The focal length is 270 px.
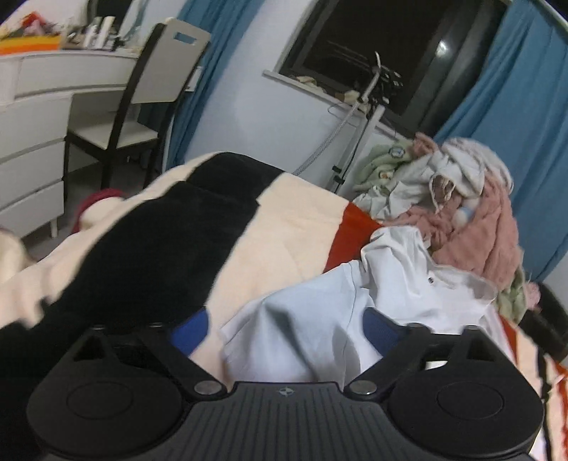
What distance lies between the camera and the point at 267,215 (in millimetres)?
255

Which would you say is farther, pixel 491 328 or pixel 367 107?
pixel 367 107

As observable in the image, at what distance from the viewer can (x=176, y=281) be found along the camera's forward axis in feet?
0.480

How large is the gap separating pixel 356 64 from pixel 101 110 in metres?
1.426

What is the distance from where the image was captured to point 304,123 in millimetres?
1350

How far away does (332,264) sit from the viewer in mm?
250

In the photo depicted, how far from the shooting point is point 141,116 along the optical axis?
131.8cm

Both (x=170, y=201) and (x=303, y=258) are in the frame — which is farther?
(x=303, y=258)

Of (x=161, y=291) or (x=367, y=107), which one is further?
(x=367, y=107)

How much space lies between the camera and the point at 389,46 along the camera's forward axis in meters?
1.149

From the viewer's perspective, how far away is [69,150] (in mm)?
968

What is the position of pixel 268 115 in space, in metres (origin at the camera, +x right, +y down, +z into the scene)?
(-0.112, -0.757, 1.378)

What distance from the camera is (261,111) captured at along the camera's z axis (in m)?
1.375

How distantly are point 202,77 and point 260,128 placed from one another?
0.478 metres

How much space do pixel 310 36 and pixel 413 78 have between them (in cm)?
66.7

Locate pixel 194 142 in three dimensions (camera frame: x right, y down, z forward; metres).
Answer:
(-0.585, -0.668, 1.503)

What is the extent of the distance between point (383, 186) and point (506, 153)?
91.4 cm
